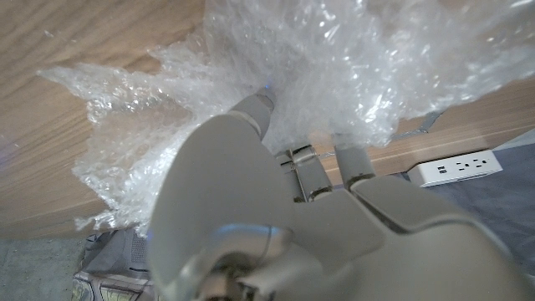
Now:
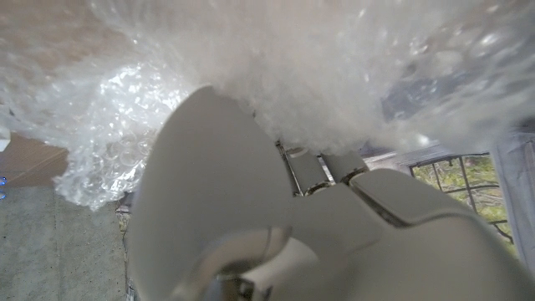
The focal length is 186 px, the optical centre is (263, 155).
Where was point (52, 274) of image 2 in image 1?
out of view
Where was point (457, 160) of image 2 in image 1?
out of view
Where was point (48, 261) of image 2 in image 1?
out of view
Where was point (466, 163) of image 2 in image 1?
out of view
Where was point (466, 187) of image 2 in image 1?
out of view
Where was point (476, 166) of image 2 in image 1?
out of view
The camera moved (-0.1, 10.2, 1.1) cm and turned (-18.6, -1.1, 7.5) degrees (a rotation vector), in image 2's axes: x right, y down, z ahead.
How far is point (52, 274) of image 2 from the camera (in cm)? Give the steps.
Same point in image 1: out of view, so can't triangulate
Depth ≈ 69.6 cm
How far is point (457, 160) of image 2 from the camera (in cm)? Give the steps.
Same point in image 1: out of view, so can't triangulate
Depth ≈ 44.4 cm
